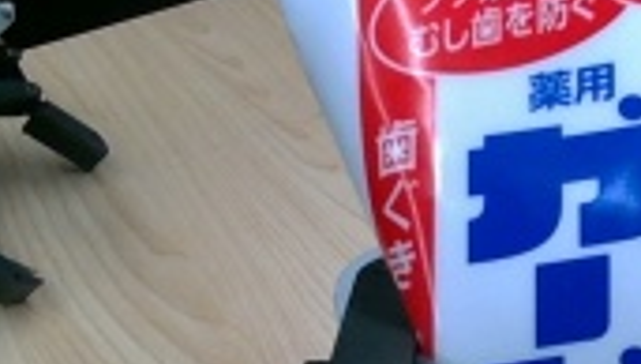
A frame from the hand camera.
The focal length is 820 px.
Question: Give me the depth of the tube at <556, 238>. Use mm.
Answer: 73 millimeters.

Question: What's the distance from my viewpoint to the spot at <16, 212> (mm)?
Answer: 456 millimeters.

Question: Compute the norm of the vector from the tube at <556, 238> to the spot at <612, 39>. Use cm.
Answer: 1.8 centimeters.

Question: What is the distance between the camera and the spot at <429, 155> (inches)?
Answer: 2.9 inches.

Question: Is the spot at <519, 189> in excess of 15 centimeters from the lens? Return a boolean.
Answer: False

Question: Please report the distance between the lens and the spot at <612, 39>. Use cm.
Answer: 6.9 centimeters.

